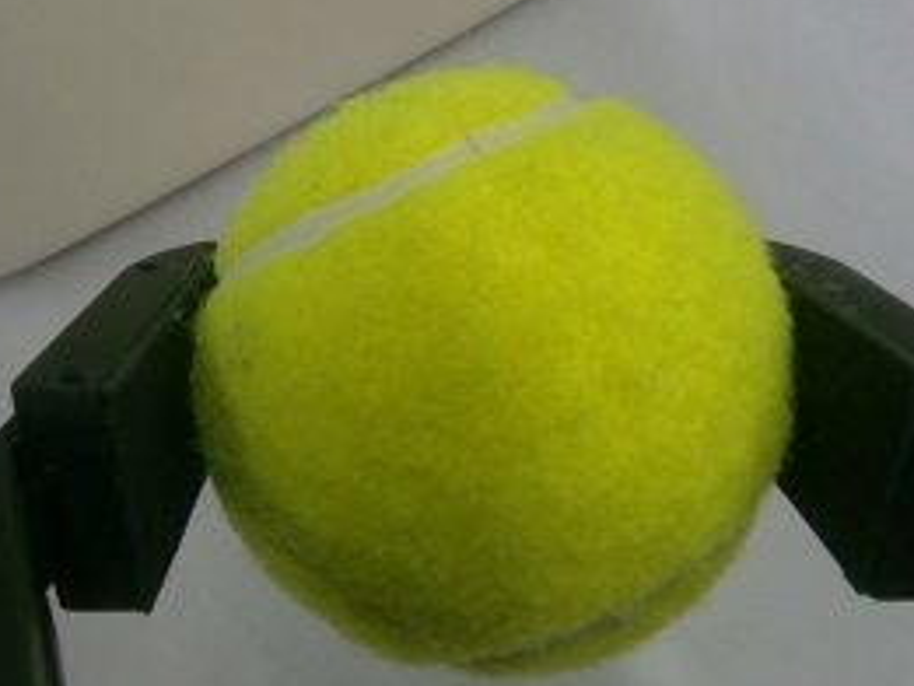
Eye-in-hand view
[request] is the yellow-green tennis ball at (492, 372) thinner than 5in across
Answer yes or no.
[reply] Yes.
